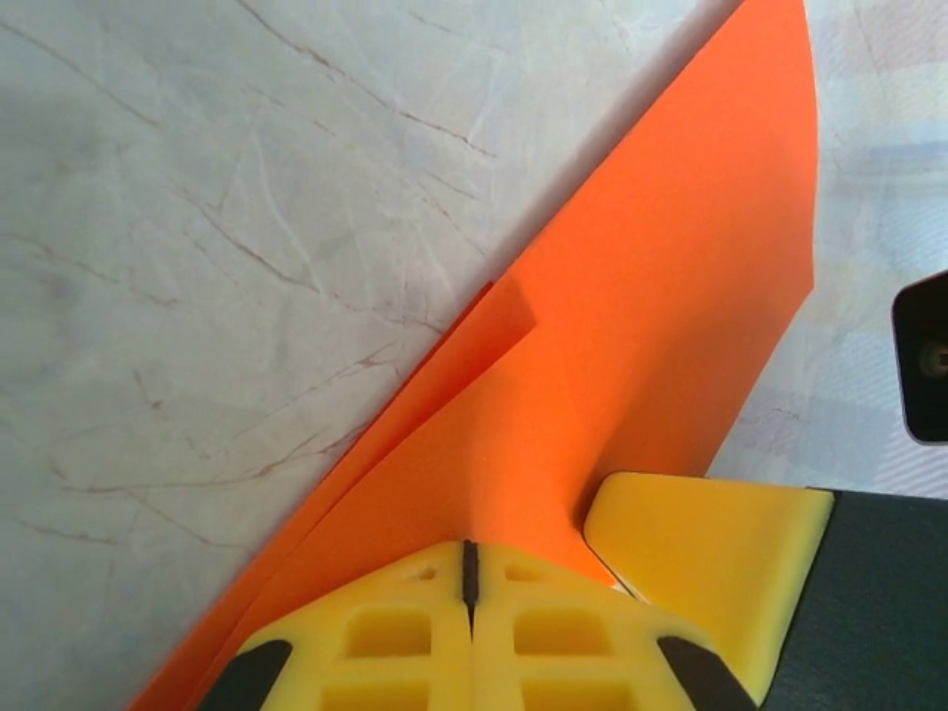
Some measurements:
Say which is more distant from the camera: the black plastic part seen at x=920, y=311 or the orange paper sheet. the black plastic part
